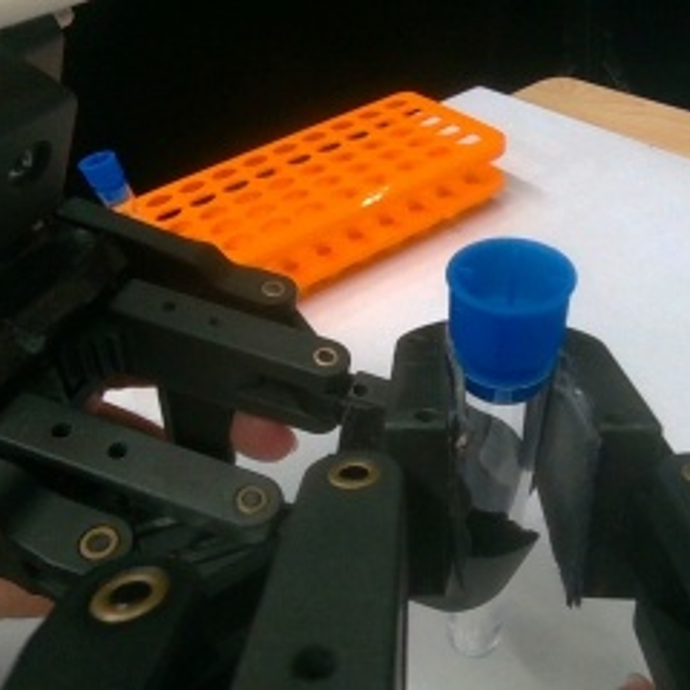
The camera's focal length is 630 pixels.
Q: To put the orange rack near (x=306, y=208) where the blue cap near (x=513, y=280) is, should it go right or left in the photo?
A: right
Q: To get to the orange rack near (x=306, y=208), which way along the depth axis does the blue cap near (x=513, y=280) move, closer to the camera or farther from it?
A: farther
